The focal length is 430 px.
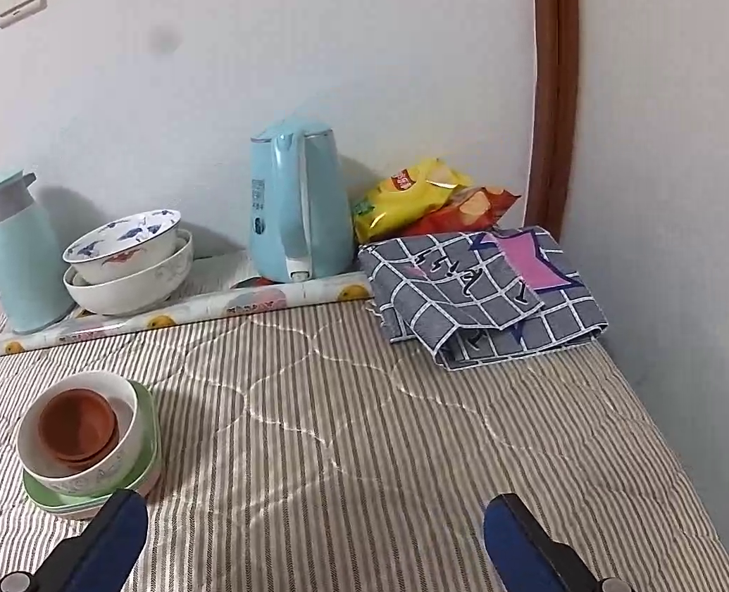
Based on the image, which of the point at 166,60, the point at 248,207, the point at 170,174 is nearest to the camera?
the point at 166,60

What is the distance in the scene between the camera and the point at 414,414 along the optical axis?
1.325 feet

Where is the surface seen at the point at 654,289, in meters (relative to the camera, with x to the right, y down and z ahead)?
(0.413, -0.029, 0.518)

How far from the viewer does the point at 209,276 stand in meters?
0.630

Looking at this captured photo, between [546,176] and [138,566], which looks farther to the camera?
[546,176]

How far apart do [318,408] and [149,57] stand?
1.826 ft

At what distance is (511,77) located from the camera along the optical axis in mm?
647

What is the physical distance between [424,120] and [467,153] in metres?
0.097

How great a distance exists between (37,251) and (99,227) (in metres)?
0.133

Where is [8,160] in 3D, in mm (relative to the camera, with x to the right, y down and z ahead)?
(-572, -263, 517)

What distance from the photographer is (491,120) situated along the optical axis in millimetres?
684

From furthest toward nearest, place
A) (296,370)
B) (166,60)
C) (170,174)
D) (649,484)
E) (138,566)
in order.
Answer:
(170,174) → (166,60) → (296,370) → (649,484) → (138,566)

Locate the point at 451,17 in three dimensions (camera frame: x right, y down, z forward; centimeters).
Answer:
(14.8, -45.1, 58.0)

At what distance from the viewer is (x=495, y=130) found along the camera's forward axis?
0.694 m

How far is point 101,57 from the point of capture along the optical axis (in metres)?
0.495

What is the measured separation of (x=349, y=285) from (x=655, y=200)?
0.444 m

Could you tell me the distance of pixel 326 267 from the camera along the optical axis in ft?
1.897

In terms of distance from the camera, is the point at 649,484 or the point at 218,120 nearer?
the point at 649,484

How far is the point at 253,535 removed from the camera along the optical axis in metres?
0.294

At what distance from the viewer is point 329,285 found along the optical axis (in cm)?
54.6

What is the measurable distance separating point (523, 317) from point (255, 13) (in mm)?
559

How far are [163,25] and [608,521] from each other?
0.802 metres

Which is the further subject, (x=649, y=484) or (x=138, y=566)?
(x=649, y=484)
